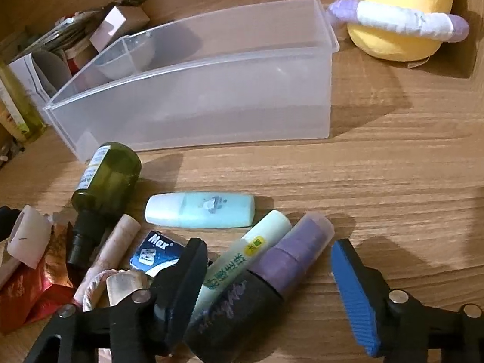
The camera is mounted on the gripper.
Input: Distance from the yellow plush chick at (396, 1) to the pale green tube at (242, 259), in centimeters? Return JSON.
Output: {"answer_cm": 24.1}
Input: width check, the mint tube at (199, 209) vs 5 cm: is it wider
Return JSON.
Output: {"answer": false}
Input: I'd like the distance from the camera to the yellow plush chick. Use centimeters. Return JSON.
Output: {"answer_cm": 17.7}
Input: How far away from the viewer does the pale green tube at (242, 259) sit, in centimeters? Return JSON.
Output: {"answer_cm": 12.5}
